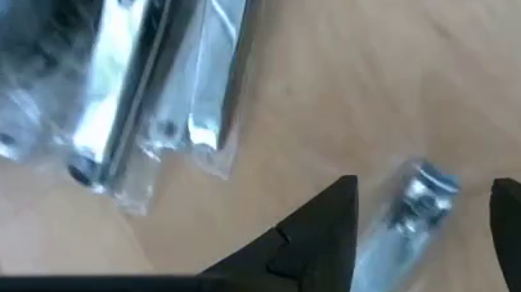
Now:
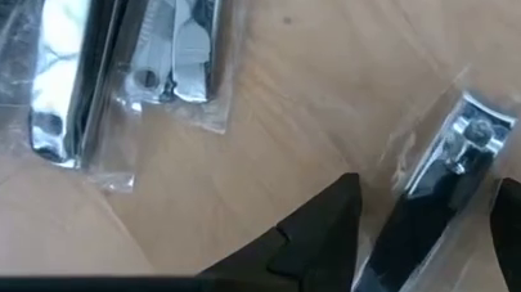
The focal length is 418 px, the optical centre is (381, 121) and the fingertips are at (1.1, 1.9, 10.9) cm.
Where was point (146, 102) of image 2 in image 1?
[165, 147]
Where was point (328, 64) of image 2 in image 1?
[318, 131]
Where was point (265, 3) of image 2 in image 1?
[271, 72]
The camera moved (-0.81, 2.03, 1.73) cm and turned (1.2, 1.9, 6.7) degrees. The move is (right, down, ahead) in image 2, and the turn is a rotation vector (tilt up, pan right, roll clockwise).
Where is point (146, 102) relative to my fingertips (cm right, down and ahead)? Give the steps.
In image 1: (165, 147)
Lens distortion: small
With the camera's turn undone = (165, 147) rotated by (-1.2, -1.9, -6.7) degrees = (152, 183)
Shift in y = 183 − 102 = 81 px
Pixels from centre = 183 − 121 = 62 px
Depth = (focal length × move down − pixels from centre × move ahead) ÷ shift = (418 × 2.03 − 62 × 1.73) ÷ 81 = (848.54 − 107.26) ÷ 81 = 741.28 ÷ 81 = 9.2 cm
Right of the camera = (x − centre x) × depth ÷ focal length = (146 − 381) × 9.2 ÷ 418 = -5.2 cm
Down from the camera = (y − centre y) × depth ÷ focal length = (102 − 121) × 9.2 ÷ 418 = -0.4 cm
Offset = (right, down, depth) − fingertips = (-5.2, -0.4, 9.2) − (1.1, 1.9, 10.9) = (-6.3, -2.3, -1.7) cm
If I closed now, would that point be between the fingertips? no
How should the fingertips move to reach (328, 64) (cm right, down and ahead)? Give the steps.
In image 1: (318, 131)
Lens distortion: small
With the camera's turn undone = (318, 131) rotated by (-1.2, -1.9, -6.7) degrees = (306, 148)
Shift in y = 148 − 64 = 84 px
Pixels from centre = 148 − 121 = 27 px
Depth = (focal length × move down − pixels from centre × move ahead) ÷ shift = (418 × 2.03 − 27 × 1.73) ÷ 84 = (848.54 − 46.71) ÷ 84 = 801.83 ÷ 84 = 9.5 cm
Right of the camera = (x − centre x) × depth ÷ focal length = (328 − 381) × 9.5 ÷ 418 = -1.2 cm
Down from the camera = (y − centre y) × depth ÷ focal length = (64 − 121) × 9.5 ÷ 418 = -1.3 cm
Offset = (right, down, depth) − fingertips = (-1.2, -1.3, 9.5) − (1.1, 1.9, 10.9) = (-2.3, -3.2, -1.4) cm
If I closed now, would that point be between the fingertips? no
